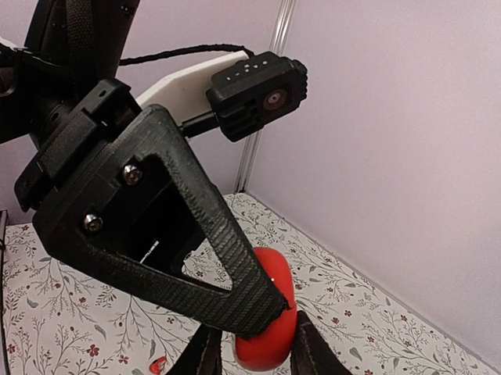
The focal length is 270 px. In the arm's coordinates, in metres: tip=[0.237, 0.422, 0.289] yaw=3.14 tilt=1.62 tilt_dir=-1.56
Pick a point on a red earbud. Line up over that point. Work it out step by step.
Red earbud: at (261, 353)
Spot straight below the gripper: (254, 322)
Gap right in the image ≈ 0.001 m
Gap up in the image ≈ -0.019 m
Image right, in the arm's axes = (cos(yaw), sin(yaw)) = (cos(3.14), sin(3.14)) = (-1.000, 0.002)
Image up, in the arm's axes = (-sin(yaw), cos(yaw)) = (-0.002, -1.000)
Move = gap right × image right + gap up × image up = 0.001 × (-1.000, 0.002) + (-0.019) × (-0.002, -1.000) = (-0.001, 0.019) m
Target = tip + move = (0.237, 0.422) + (-0.001, 0.019) = (0.236, 0.441) m
Length of the move = √((-0.001)² + 0.019²) = 0.019 m
Already lined up (within 0.02 m)? 0.019 < 0.02, so yes
